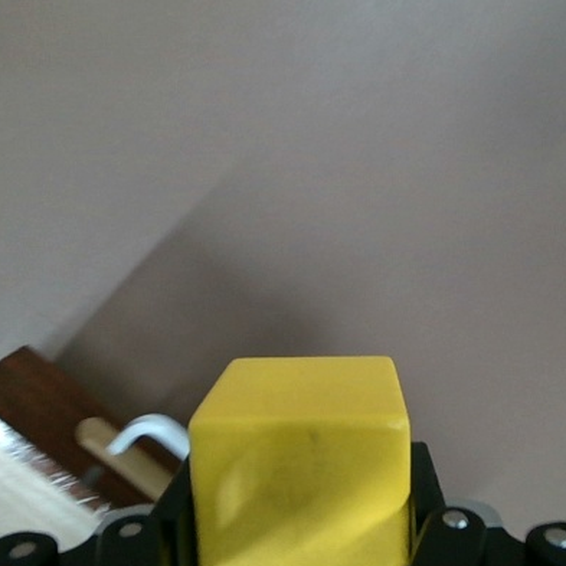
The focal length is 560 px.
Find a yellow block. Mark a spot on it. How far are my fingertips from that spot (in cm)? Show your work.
Where the fingertips would meet: pixel (308, 470), depth: about 16.4 cm
Yellow block: pixel (298, 438), depth: about 11.9 cm
Ahead = object depth - fingertip depth = 11.9 - 16.4 = -4.5 cm
Right of the fingertips: about 0.1 cm
Down from the fingertips: about -2.3 cm
Total distance = sqrt(ahead^2 + right^2 + down^2) = sqrt((-4.5)^2 + 0.1^2 + (-2.3)^2) = 5.1 cm
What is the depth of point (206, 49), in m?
0.410
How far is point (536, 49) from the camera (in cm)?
42.4
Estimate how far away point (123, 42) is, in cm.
40.6
